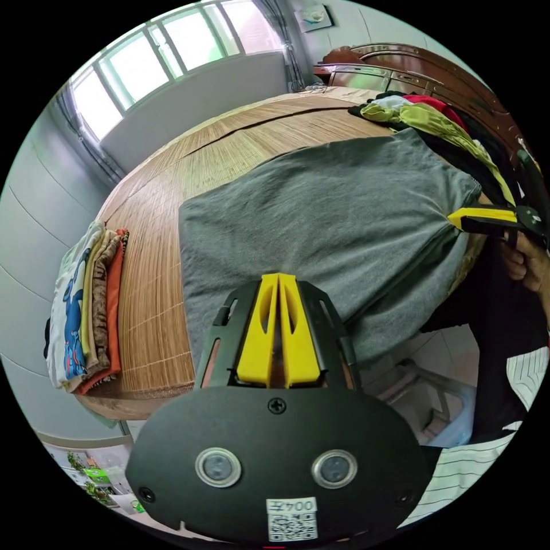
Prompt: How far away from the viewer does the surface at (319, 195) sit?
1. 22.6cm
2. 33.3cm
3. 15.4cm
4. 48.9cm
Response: 1

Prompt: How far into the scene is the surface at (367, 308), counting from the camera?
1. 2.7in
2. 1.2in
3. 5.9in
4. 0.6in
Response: 3

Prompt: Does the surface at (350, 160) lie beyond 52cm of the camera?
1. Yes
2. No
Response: 2

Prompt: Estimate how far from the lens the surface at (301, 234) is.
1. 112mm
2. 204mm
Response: 2

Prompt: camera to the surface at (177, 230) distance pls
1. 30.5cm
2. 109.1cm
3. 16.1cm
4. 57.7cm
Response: 1

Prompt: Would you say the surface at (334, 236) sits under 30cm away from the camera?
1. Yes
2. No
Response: 1

